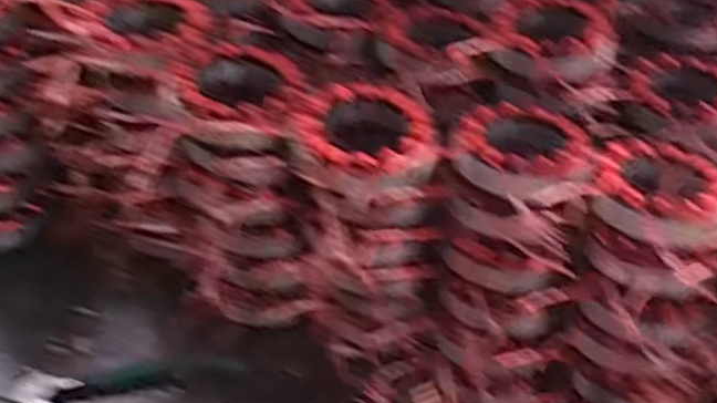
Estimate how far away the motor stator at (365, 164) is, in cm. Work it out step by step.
Endpoints: (289, 141), (439, 141)
Actual span ≈ 9.5 cm
Apparent span = 439 - 289 = 150 px
Focal length ≈ 790 px
Distance = focal length × actual span / apparent span = 790 × 9.5 / 150 = 50.0 cm
